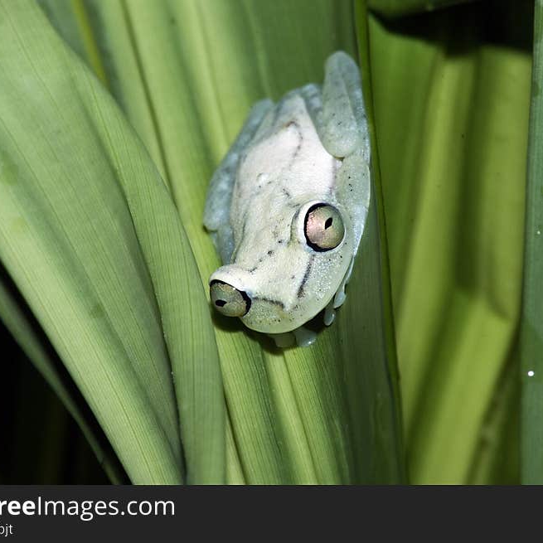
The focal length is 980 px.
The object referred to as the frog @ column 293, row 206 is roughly 0.04m long.
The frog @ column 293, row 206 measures 0.02m across.
